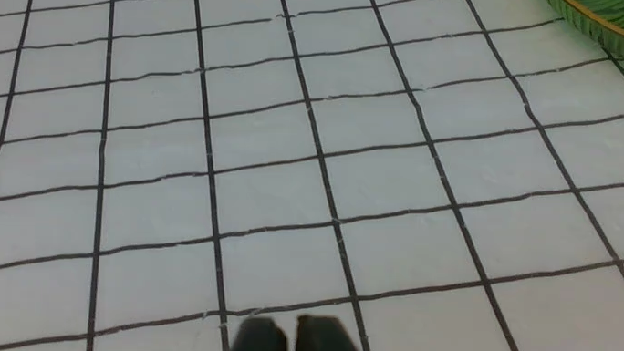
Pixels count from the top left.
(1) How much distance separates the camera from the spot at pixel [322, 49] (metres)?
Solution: 0.433m
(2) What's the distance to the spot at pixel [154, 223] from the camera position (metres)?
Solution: 0.346m
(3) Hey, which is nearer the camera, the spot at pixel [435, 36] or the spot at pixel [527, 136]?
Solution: the spot at pixel [527, 136]
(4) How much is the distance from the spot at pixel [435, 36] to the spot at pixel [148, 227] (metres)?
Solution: 0.187m
